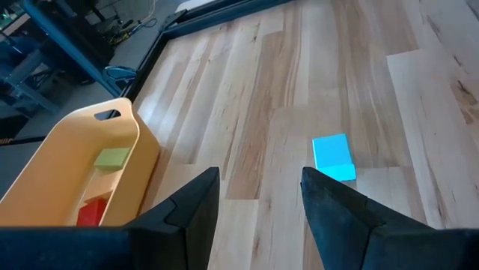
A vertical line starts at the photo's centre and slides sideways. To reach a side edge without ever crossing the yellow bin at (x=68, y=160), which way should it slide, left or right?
right

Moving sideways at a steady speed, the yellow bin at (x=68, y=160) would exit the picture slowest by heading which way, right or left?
right

